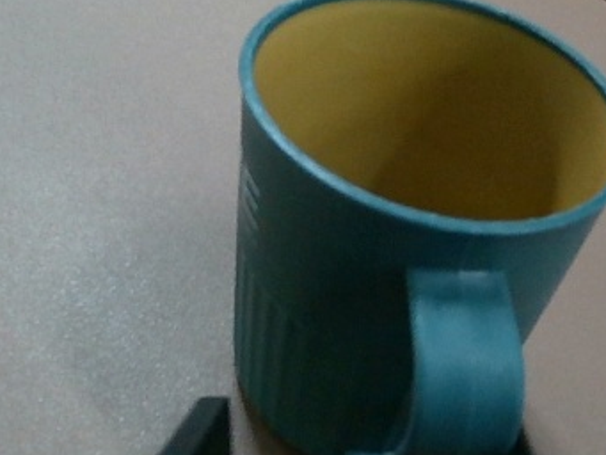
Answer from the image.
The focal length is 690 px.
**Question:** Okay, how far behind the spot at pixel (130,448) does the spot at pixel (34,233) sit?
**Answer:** about 45 millimeters

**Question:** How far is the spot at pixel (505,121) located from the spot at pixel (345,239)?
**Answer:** about 78 millimeters

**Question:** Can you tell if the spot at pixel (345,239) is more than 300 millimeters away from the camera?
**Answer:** nope

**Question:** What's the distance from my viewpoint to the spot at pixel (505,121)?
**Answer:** about 174 millimeters

